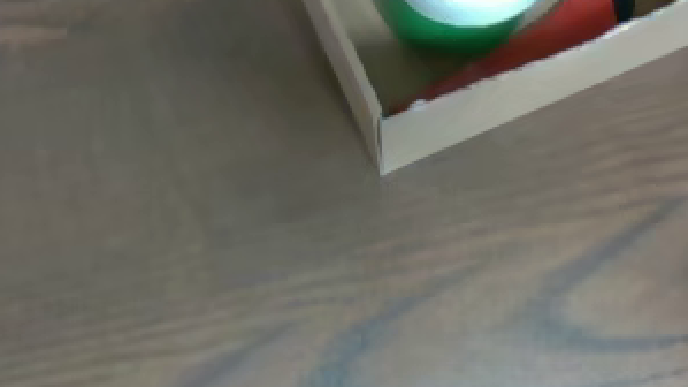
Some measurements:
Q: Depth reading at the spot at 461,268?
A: It's about 382 mm away.
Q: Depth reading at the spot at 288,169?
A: It's about 400 mm away.
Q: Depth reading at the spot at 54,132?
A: It's about 414 mm away.
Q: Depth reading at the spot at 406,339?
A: It's about 376 mm away.
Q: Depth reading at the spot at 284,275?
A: It's about 388 mm away.
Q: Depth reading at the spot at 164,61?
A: It's about 418 mm away.
